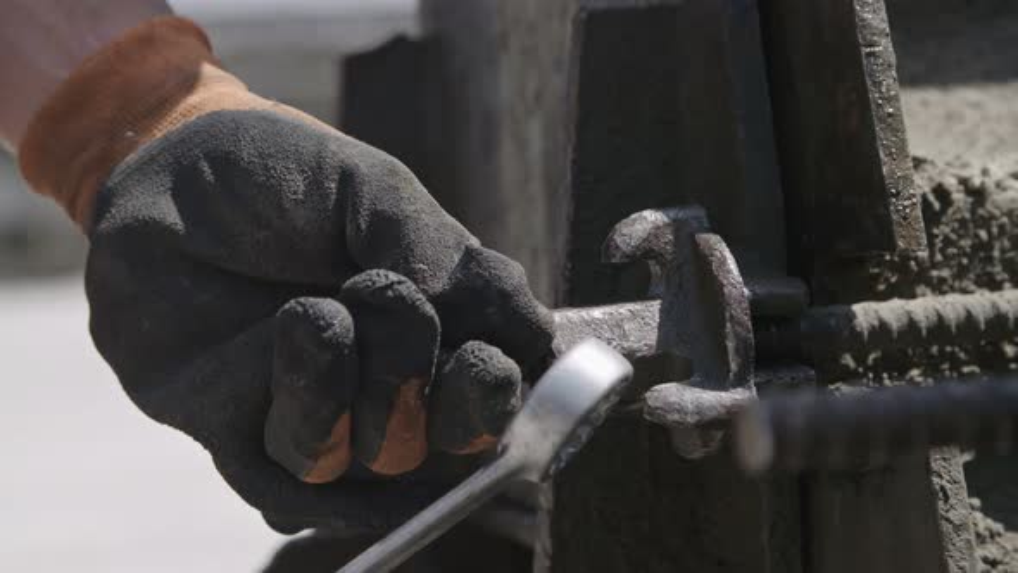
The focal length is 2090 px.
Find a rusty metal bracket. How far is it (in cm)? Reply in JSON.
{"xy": [692, 321], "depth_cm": 73.7}
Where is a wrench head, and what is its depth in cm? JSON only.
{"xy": [565, 408], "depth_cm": 63.6}
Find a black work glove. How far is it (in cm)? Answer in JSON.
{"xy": [278, 287], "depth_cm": 73.8}
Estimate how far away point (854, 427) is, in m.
0.53
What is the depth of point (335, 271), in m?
0.73
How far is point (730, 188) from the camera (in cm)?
78.7
